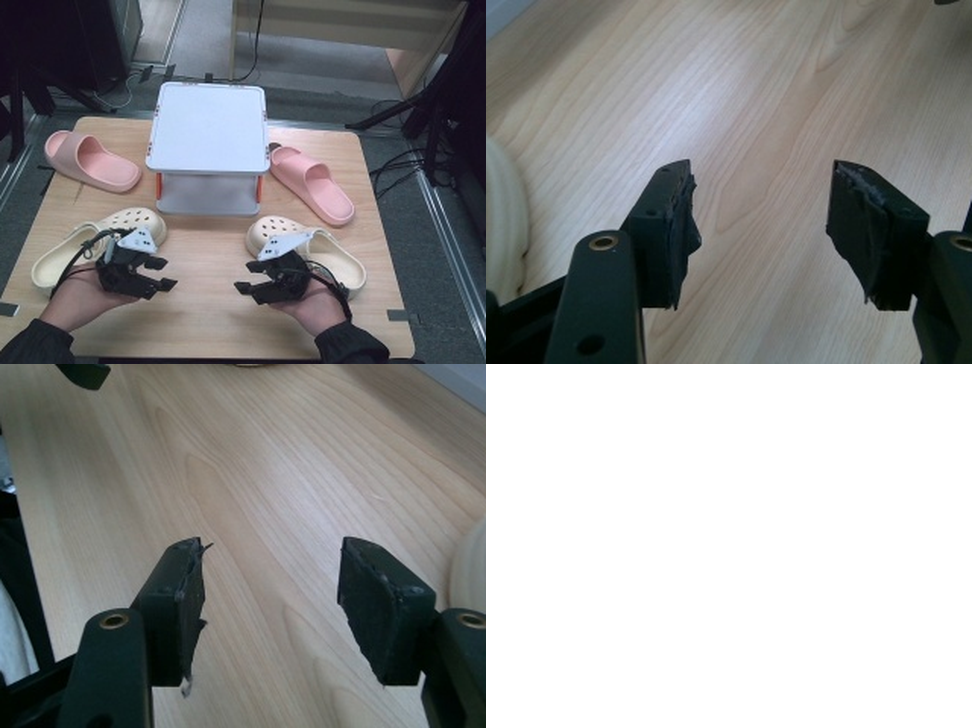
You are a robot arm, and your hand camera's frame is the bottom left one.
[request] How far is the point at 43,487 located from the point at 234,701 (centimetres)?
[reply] 21 cm
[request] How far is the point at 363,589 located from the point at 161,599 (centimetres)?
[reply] 5 cm
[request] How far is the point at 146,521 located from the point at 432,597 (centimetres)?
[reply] 18 cm
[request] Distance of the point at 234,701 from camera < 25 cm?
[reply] Yep
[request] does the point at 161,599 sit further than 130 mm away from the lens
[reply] Nope
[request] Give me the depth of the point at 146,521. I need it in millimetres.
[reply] 217 mm
